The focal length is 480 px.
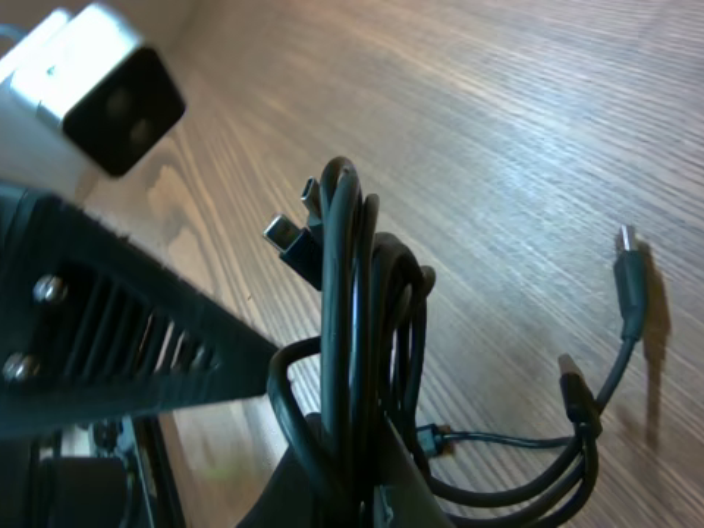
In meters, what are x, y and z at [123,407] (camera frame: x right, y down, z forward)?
(-0.059, 0.037, 0.123)

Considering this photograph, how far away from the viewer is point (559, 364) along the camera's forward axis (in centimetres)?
20.9

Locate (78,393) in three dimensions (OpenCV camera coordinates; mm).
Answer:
(-70, 33, 120)

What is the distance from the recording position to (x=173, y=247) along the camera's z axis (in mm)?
490

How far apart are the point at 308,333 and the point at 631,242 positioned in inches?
7.77

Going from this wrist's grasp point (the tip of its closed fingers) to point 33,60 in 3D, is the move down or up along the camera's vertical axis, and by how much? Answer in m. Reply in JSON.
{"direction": "up", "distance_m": 0.098}

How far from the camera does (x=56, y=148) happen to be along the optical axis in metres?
0.16

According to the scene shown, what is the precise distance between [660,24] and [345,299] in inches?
9.34

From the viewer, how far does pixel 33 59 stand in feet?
0.48

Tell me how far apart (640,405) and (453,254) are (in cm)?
11.3

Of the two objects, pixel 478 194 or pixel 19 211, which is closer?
pixel 19 211

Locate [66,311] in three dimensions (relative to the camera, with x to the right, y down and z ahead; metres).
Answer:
(-0.073, 0.012, 0.121)

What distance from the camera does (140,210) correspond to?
22.81 inches

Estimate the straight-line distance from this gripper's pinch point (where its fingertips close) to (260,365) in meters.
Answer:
0.04

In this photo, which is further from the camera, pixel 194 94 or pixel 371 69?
pixel 194 94

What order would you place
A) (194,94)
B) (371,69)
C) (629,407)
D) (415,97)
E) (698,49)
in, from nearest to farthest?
1. (629,407)
2. (698,49)
3. (415,97)
4. (371,69)
5. (194,94)

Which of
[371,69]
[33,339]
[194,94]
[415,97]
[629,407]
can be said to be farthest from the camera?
[194,94]

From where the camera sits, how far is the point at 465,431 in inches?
8.96

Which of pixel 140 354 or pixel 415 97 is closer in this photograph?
pixel 140 354

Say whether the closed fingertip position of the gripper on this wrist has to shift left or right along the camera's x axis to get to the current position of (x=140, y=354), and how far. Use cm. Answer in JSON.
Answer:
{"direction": "left", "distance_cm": 5.6}

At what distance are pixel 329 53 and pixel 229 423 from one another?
310 mm

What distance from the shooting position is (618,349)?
0.20 meters

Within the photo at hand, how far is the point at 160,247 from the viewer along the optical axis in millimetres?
512

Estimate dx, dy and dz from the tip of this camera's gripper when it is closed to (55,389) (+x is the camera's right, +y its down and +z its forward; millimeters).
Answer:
(-74, -3, 23)

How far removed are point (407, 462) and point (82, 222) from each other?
0.10 meters

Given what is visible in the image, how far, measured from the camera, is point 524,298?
0.23 m

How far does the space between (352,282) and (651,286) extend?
164mm
